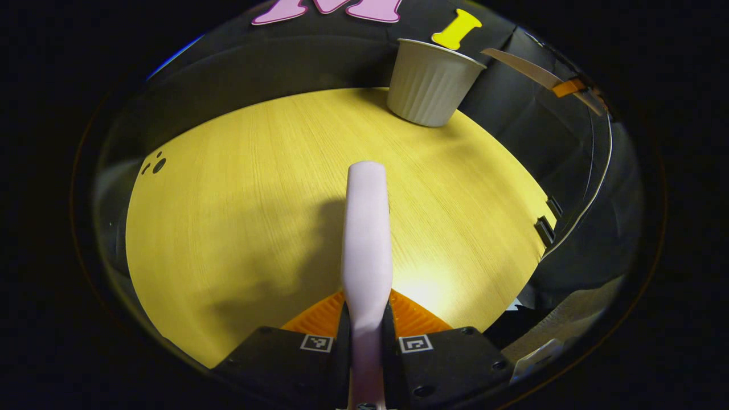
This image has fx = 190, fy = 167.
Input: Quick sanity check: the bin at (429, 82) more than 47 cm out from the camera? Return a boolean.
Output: false
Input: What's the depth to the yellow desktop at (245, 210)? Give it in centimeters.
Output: That's 21.2 cm.
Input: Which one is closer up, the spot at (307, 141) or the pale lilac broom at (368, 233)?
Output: The pale lilac broom at (368, 233) is closer.
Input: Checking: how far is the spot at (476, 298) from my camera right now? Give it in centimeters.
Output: 20.6 cm, roughly.
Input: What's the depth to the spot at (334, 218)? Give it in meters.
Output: I'd say 0.235 m.
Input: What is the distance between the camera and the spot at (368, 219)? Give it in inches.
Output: I'd say 5.1 in.
